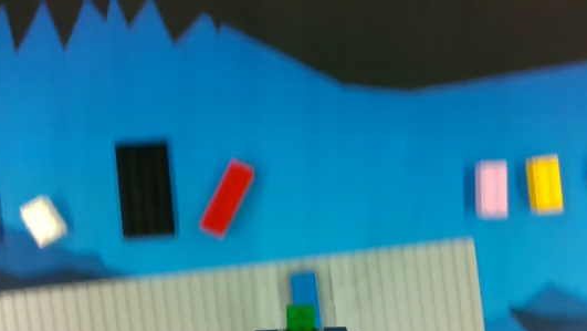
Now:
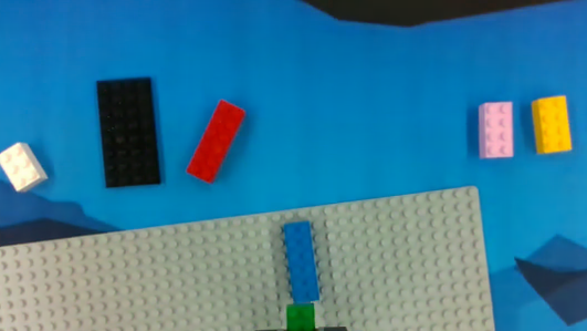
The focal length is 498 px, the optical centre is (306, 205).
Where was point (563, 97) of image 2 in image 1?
[555, 157]
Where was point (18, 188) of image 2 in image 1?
[40, 239]
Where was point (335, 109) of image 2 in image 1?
[339, 165]
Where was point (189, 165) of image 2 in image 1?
[202, 218]
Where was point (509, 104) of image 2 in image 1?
[504, 163]
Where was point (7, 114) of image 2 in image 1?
[30, 169]
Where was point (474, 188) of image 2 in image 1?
[471, 241]
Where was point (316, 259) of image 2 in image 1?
[321, 307]
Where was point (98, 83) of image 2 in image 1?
[117, 146]
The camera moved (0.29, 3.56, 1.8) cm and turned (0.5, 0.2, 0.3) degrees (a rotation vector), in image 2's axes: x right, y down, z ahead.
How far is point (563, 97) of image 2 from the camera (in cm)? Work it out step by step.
Same point in image 1: (555, 157)
Lens distortion: small
With the camera's turn undone = (555, 157) rotated by (-0.5, -0.2, -0.3) degrees = (552, 160)
Parallax in y = 160 − 97 = 63 px
Pixels from centre = 160 − 205 = -45 px
Depth = (focal length × move down − pixels from centre × move ahead) / parallax = (498 × 3.56 − (-45) × 1.8) / 63 = (1772.88 − (-81)) / 63 = 1853.88 / 63 = 29.4 cm
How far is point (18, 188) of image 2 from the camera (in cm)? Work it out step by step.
Same point in image 1: (40, 239)
Lens distortion: small
With the camera's turn undone = (40, 239) rotated by (-0.5, -0.2, -0.3) degrees = (38, 245)
Parallax in y = 245 − 188 = 57 px
Pixels from centre = 245 − 205 = 40 px
Depth = (focal length × move down − pixels from centre × move ahead) / parallax = (498 × 3.56 − 40 × 1.8) / 57 = (1772.88 − 72) / 57 = 1700.88 / 57 = 29.8 cm
